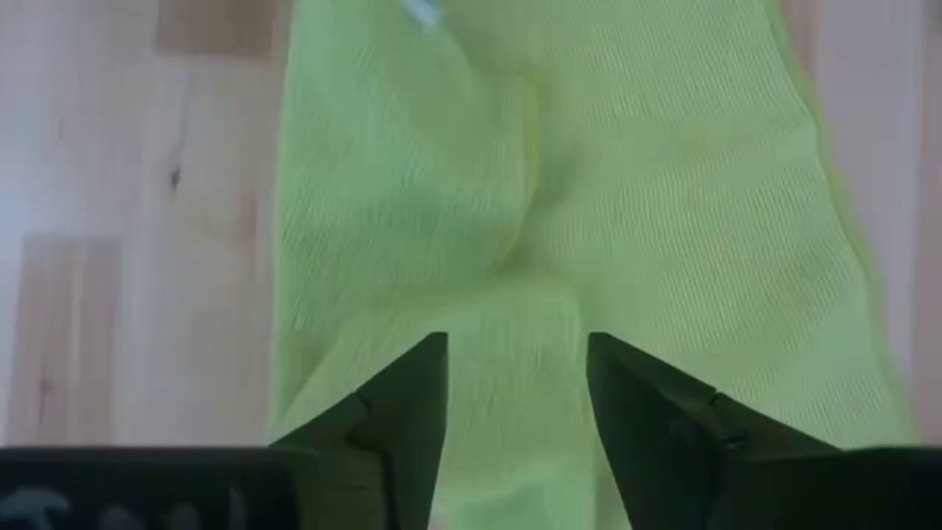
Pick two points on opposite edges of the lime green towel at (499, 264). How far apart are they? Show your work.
Physical size ≈ 23.2 cm
Edges: (278, 264), (864, 264)
Apparent size = 864 - 278 = 586 px
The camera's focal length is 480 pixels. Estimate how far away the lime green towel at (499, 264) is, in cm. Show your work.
Depth = focal length · physical size / apparent size = 480 · 23.2 / 586 = 19.0 cm
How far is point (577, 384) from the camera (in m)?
0.181
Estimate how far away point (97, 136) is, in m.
0.186
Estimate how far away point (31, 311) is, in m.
0.183
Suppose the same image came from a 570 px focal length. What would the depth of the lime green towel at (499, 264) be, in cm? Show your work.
Depth = focal length · physical size / apparent size = 570 · 23.2 / 586 = 22.6 cm
